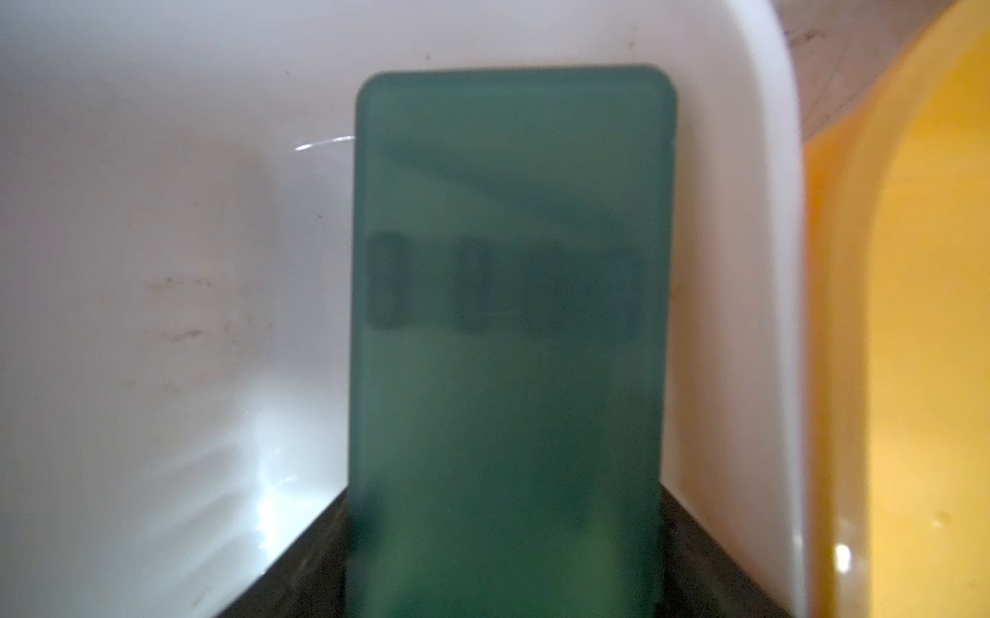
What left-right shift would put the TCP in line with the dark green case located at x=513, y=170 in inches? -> Just about 0.1in right.
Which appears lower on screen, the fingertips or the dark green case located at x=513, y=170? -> The fingertips are lower in the photo.
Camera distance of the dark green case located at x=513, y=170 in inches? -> I'd estimate 2.7in.
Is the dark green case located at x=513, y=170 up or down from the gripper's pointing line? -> It's up.
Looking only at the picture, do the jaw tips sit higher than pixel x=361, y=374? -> No.
